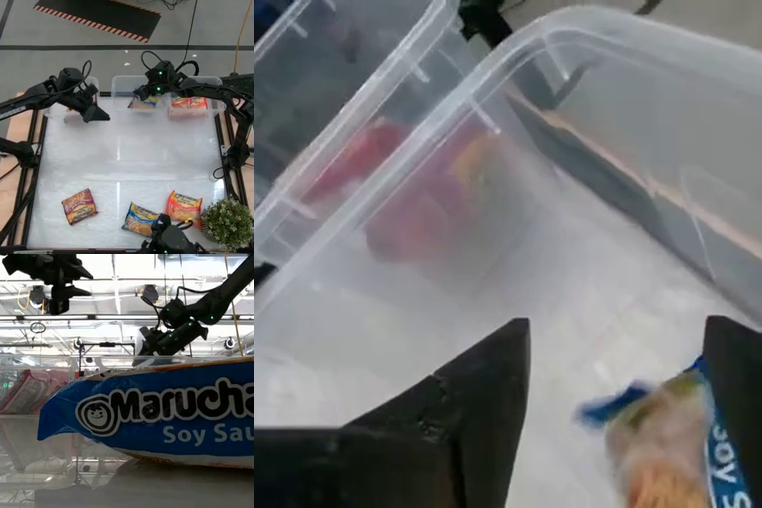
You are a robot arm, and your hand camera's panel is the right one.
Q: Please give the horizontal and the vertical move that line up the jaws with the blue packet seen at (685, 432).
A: right 0.038m, then down 0.082m
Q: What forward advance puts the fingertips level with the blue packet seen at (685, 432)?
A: 0.060m
